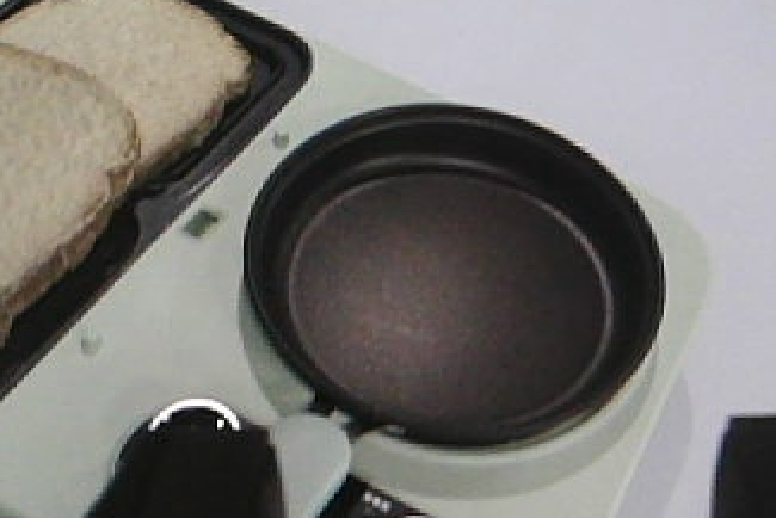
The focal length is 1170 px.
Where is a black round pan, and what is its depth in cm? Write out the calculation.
Position in the image: (454, 273)
Opposite edges: (247, 275), (662, 275)
Apparent span = 662 - 247 = 415 px
Real span ~ 16.1 cm
Depth = focal length * real span / apparent span = 1170 * 16.1 / 415 = 45.4 cm
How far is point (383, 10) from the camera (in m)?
0.665
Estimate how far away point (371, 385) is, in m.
0.430
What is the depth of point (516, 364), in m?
0.450
